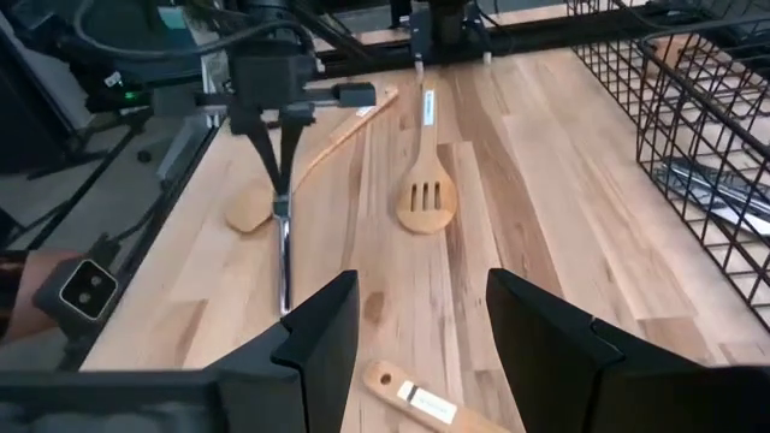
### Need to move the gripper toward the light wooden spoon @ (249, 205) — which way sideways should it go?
left

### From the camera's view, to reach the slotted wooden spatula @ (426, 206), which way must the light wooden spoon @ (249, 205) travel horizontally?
right

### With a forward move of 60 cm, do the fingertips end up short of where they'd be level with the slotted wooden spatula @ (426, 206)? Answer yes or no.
no

